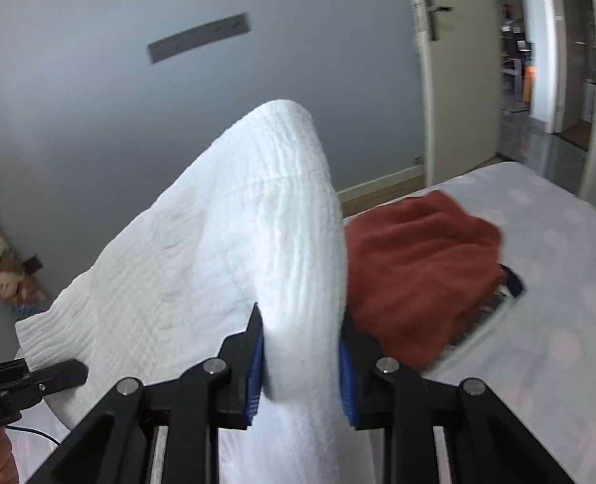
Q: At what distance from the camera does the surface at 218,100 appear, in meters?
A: 1.063 meters, roughly.
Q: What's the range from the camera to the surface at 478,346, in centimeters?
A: I'd estimate 35.7 centimeters.
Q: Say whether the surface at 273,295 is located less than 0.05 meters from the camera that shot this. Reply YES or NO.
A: NO
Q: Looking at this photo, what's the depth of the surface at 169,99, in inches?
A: The surface at 169,99 sits about 39.3 inches away.
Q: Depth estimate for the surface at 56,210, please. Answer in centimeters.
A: 107.8 centimeters or so.
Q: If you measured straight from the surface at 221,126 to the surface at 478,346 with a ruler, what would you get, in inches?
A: About 46.1 inches.
